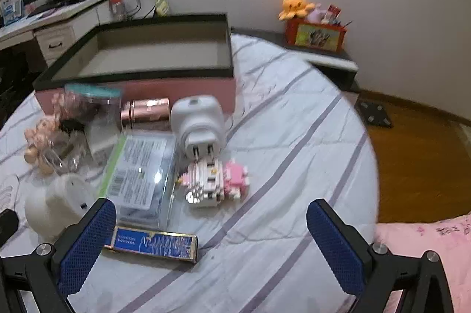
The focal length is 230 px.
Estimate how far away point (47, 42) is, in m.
0.94
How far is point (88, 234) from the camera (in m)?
0.08
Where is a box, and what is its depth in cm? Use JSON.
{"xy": [301, 32], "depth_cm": 107.2}
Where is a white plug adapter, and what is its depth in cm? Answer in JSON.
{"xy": [196, 119], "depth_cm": 19.9}
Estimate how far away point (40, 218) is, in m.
0.14
